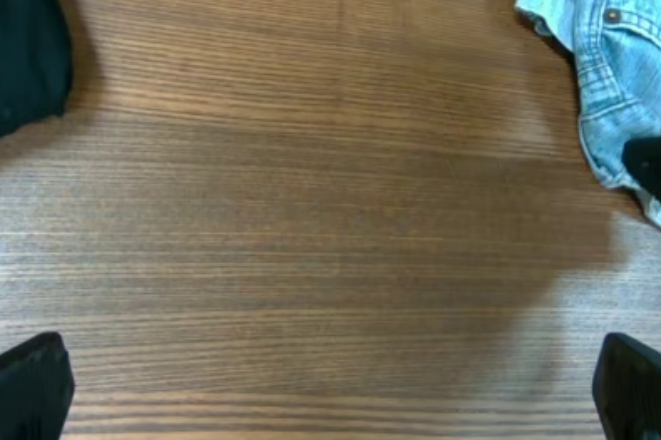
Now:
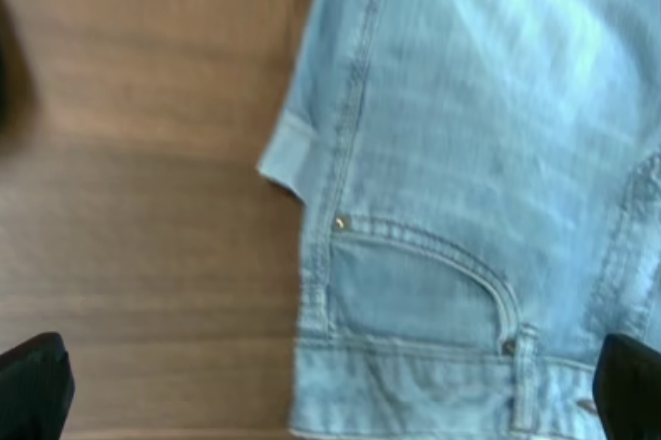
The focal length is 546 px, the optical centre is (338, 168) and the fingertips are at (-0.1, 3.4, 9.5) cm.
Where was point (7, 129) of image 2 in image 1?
[77, 107]
